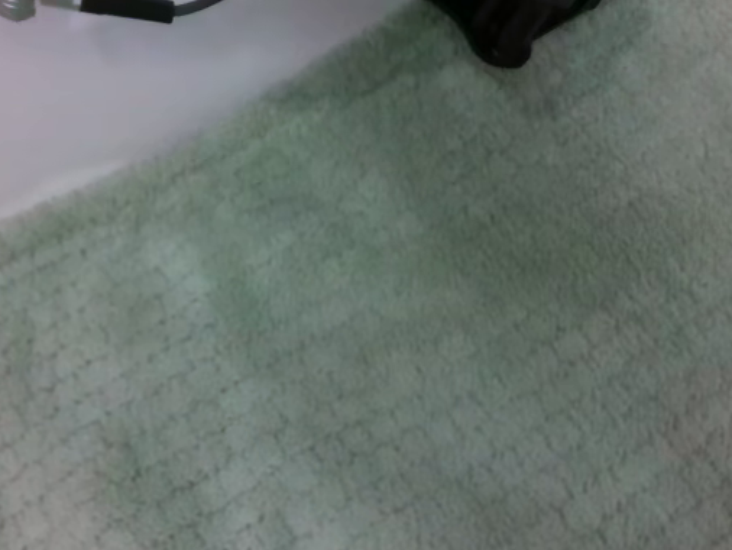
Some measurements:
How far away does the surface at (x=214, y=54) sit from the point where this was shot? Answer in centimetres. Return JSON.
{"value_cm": 27.8}
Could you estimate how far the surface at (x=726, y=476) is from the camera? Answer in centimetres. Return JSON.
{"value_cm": 21.0}
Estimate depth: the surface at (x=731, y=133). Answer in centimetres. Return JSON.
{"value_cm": 24.7}
